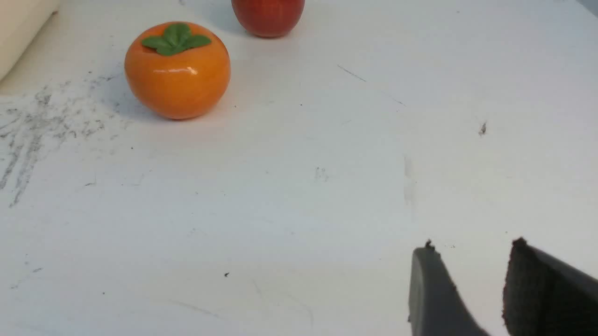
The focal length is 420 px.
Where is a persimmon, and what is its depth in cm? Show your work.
Position in the image: (177, 75)
Edges: (138, 36), (218, 100)
Span in pixels = √((218 - 138)² + (100 - 36)²) = 102 px
True span ≈ 8.1 cm
Distance from the camera = focal length · true span / span in pixels = 420 · 8.1 / 102 = 33.4 cm
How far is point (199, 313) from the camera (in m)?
0.233
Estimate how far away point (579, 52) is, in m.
0.475
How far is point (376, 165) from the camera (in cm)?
32.8
